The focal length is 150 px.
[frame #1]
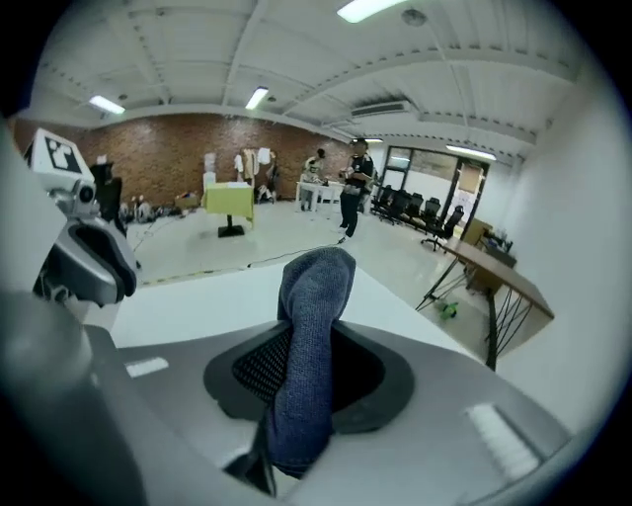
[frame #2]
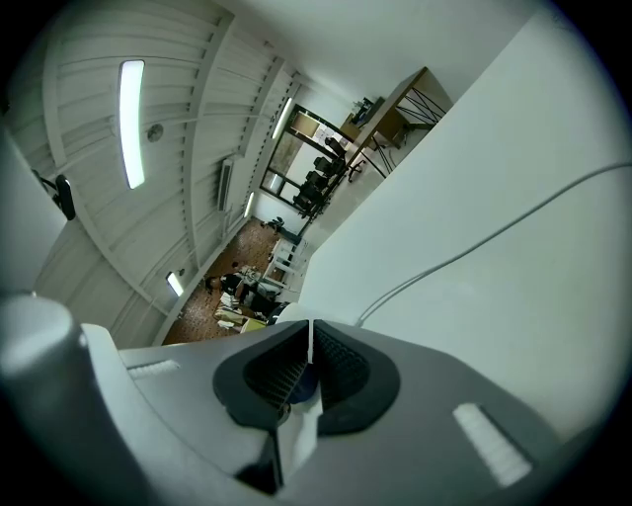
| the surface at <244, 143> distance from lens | 116.7 inches |
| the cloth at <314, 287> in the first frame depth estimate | 3.7 inches |
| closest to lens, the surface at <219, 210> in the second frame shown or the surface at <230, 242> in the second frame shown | the surface at <219, 210> in the second frame shown |
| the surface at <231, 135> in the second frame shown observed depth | 96.8 inches |
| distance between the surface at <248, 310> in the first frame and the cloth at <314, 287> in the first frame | 8.7 inches |
